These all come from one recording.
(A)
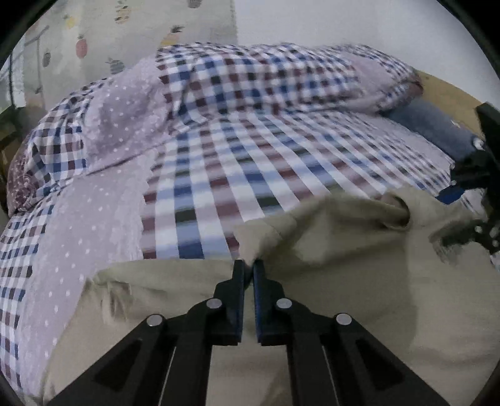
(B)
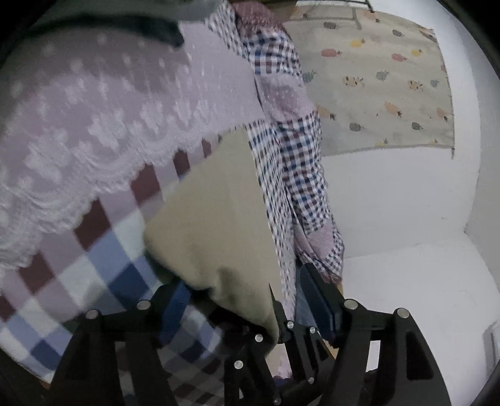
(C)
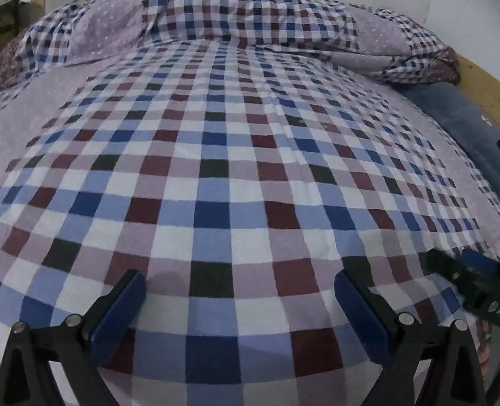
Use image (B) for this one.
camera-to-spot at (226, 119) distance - 29.5 centimeters
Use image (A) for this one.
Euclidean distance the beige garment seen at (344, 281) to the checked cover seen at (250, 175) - 18.6 centimeters
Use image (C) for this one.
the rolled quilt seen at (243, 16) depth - 47.1 centimeters
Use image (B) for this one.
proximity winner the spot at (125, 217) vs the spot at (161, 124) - the spot at (125, 217)
